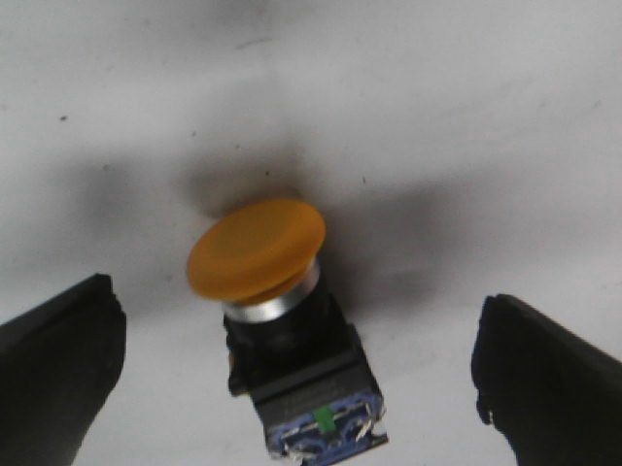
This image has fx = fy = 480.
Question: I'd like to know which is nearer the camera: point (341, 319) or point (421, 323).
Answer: point (341, 319)

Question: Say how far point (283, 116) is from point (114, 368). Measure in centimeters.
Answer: 7.4

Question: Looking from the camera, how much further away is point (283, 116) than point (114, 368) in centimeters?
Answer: 3.7

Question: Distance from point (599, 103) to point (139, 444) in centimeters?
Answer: 18.2

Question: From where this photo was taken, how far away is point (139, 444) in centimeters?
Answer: 16.2

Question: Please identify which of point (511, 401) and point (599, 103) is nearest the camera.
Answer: point (511, 401)

